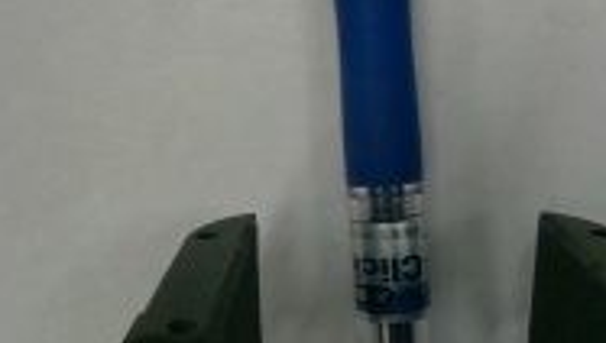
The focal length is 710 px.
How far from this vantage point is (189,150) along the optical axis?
118mm

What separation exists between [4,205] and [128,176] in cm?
2.2

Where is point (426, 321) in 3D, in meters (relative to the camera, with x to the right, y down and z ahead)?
(0.019, 0.023, 0.106)

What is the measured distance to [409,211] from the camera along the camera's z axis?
10.3 centimetres

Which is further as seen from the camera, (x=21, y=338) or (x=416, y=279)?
(x=21, y=338)

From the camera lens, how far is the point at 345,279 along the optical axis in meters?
0.117

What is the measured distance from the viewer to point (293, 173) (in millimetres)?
116

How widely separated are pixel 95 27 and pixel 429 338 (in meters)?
0.075

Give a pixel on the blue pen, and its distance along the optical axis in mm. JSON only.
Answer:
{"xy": [377, 105], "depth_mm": 102}

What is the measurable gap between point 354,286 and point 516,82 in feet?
0.136

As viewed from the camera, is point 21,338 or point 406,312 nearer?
point 406,312

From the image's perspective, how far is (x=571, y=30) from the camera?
0.362 ft

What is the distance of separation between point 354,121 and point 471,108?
2.2 centimetres

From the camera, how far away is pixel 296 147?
0.116 meters

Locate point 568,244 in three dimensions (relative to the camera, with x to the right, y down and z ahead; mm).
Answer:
(33, 9, 84)

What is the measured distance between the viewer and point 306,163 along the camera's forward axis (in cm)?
11.6

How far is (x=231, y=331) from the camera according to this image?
7.8 cm
